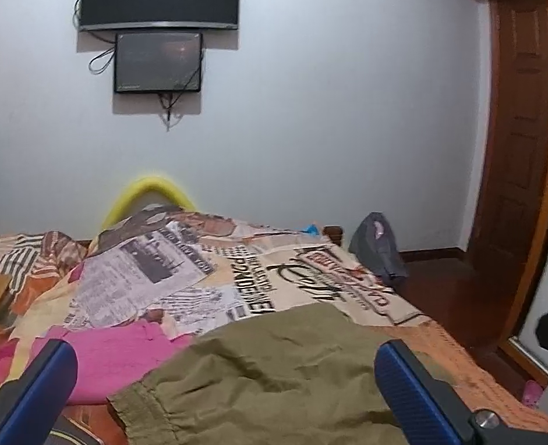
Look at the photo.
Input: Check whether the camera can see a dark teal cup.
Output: no
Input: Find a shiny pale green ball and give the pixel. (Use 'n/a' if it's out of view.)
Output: n/a
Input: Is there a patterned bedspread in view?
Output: yes
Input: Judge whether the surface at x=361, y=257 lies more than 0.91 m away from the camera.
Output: yes
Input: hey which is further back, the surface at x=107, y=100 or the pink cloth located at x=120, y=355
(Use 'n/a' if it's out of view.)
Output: the surface at x=107, y=100
